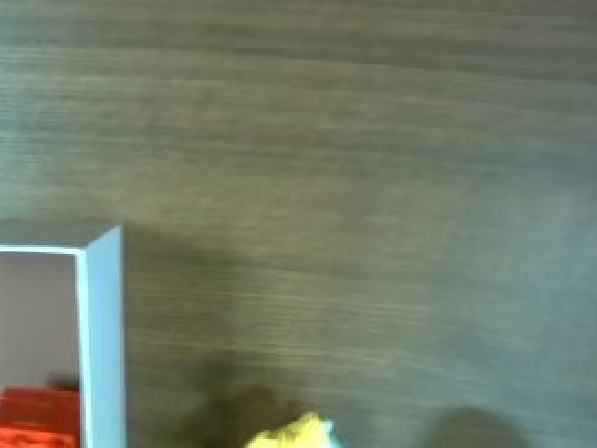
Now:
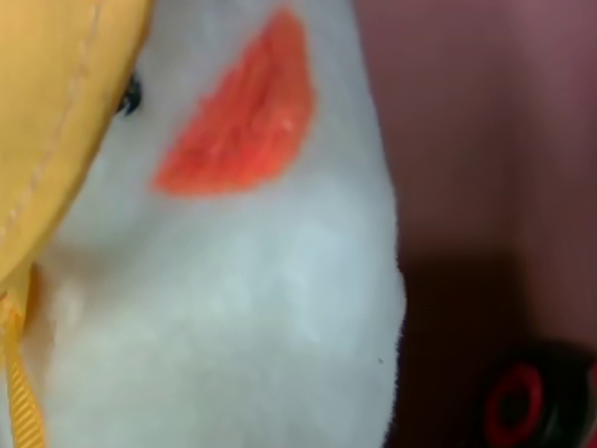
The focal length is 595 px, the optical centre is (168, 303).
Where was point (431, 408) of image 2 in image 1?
out of view
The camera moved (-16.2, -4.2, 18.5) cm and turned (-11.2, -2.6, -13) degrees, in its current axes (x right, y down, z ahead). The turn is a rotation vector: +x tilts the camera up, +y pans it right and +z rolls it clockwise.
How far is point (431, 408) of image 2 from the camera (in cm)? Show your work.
Same point in image 1: out of view, so can't triangulate
Estimated depth ≈ 16.3 cm
